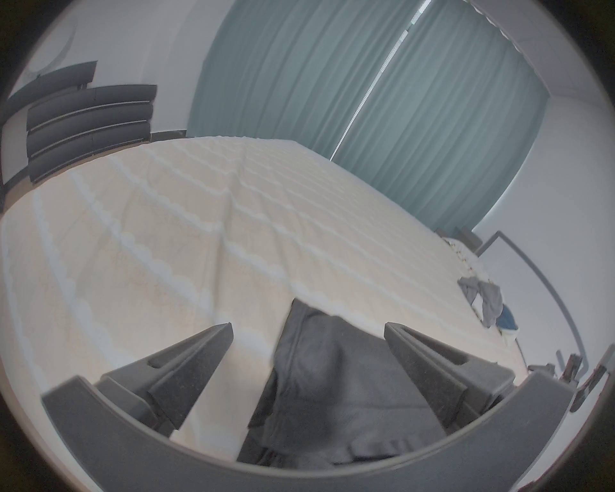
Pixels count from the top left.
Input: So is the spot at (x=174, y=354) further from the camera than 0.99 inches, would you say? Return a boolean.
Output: True
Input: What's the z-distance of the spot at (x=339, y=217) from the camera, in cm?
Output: 38.7
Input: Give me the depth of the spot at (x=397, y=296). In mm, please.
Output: 267
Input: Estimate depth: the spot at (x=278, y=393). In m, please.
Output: 0.099
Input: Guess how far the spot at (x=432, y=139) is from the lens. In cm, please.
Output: 102.9
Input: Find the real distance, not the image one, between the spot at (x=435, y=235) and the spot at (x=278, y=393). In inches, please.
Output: 56.4
